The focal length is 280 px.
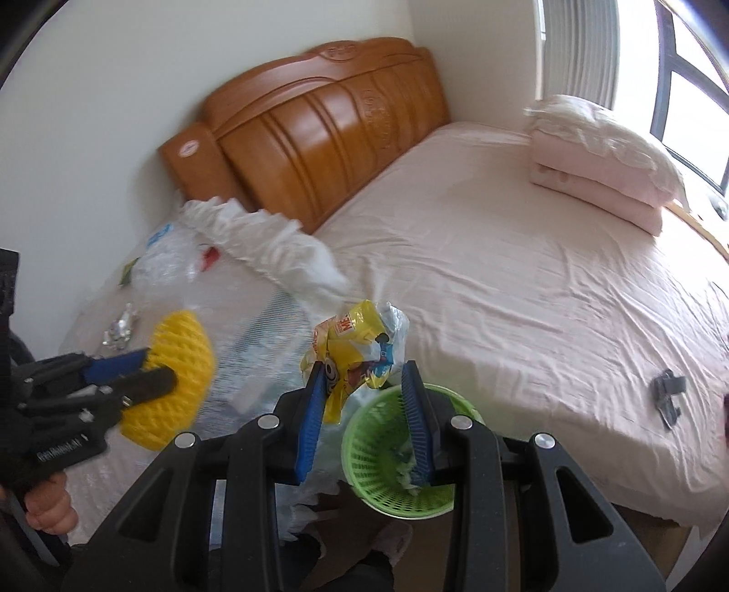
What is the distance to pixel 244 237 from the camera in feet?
1.38

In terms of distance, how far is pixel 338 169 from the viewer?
0.90 meters

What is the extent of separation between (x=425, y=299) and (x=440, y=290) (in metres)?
0.05

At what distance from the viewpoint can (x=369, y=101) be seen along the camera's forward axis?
896mm

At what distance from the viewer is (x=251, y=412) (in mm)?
332

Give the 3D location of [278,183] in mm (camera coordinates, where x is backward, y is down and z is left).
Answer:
(-736, -335, 245)

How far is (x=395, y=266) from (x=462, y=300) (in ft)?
0.68

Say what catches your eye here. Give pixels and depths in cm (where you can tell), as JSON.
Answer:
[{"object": "foil ball", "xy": [120, 330]}, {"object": "folded quilt", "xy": [602, 169]}, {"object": "green wrapper", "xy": [127, 270]}, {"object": "sleeve", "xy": [182, 346], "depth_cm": 15.0}, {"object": "blue-white carton", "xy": [161, 234]}, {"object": "clear plastic bag", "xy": [169, 260]}]

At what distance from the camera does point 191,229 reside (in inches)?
20.27

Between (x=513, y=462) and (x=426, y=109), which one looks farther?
(x=426, y=109)

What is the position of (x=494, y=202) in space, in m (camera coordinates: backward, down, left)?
(-0.865, -0.341, -0.454)

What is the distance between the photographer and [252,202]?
721 mm

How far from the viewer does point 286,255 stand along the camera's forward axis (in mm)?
374

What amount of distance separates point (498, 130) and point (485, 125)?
0.11 metres

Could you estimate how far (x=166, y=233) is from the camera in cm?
45.3

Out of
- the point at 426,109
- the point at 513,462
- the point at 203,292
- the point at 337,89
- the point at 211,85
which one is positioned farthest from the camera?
the point at 426,109

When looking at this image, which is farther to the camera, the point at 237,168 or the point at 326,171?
the point at 326,171
